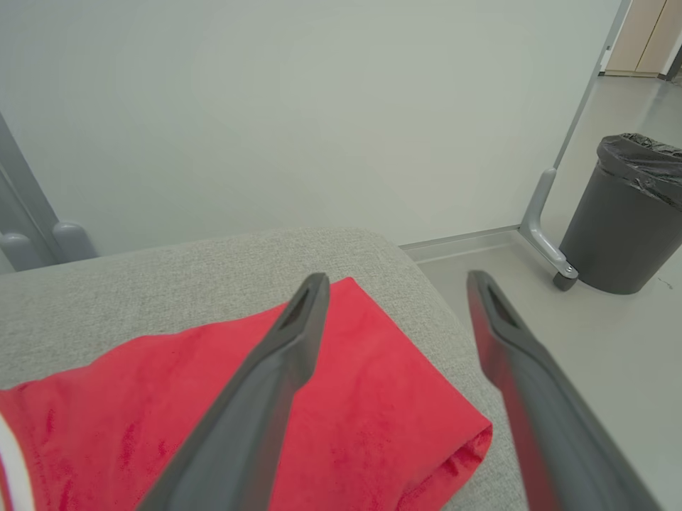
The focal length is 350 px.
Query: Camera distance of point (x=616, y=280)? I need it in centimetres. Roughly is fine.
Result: Around 79 centimetres.
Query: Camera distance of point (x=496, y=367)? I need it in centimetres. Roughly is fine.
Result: Around 8 centimetres.
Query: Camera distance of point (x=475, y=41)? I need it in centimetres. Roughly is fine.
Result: Around 56 centimetres.
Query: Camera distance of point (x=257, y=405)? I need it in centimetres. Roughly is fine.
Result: Around 7 centimetres.
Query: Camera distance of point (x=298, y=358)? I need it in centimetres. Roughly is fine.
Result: Around 8 centimetres.
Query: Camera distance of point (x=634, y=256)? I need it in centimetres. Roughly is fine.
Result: Around 75 centimetres.
